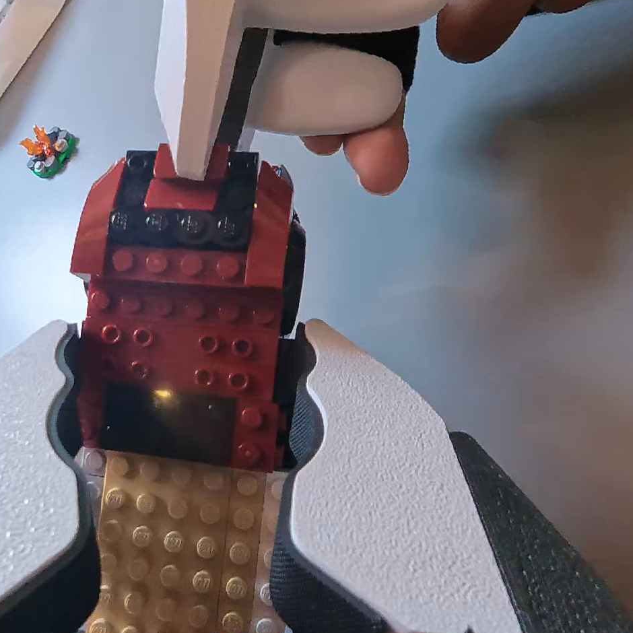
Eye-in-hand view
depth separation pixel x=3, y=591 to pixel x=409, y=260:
13.9 cm
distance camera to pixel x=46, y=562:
6.0 cm
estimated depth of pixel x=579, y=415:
15.7 cm
